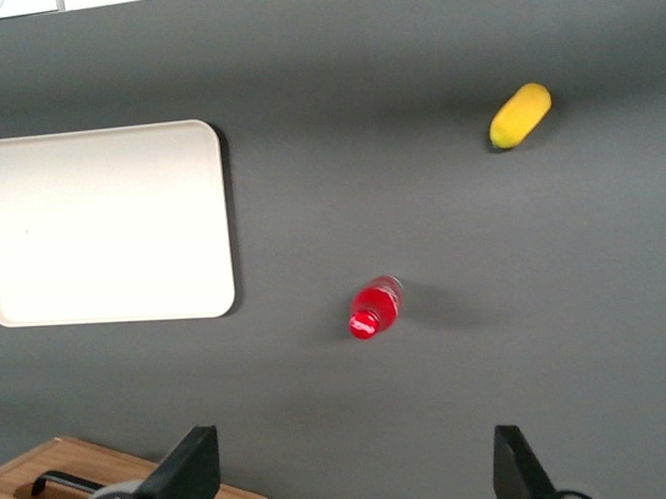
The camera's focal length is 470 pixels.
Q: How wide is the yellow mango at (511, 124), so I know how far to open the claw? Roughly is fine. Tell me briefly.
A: About 4 cm, judging by the image.
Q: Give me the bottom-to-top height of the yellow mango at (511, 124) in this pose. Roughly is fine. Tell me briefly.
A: Its top is 5 cm up.
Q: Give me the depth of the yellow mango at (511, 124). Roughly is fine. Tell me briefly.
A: 55 cm, roughly.
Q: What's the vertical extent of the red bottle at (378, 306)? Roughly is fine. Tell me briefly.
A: It's 18 cm tall.
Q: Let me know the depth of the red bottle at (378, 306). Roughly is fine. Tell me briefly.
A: The camera is 48 cm from the red bottle at (378, 306).
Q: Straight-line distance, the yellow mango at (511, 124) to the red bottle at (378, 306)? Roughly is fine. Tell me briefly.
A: It's about 27 cm.
